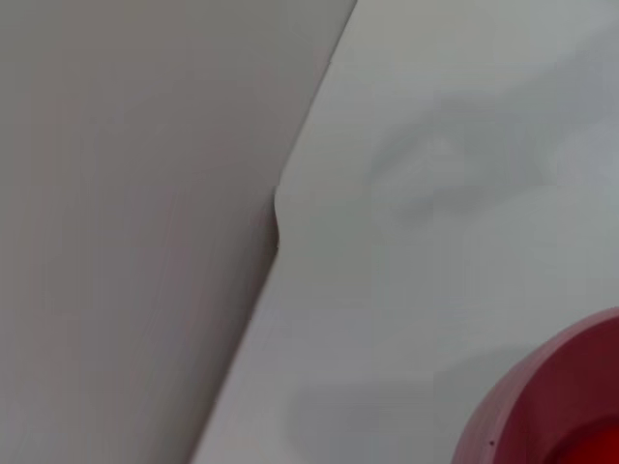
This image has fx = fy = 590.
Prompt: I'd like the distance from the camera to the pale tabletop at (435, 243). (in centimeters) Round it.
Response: roughly 36 cm

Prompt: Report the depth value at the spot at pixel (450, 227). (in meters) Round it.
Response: roughly 0.36 m

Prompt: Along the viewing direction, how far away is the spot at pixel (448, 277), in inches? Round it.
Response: roughly 14 in

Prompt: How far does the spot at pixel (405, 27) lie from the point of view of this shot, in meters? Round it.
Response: roughly 0.46 m

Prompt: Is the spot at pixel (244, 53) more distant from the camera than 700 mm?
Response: no

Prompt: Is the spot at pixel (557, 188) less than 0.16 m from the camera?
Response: no

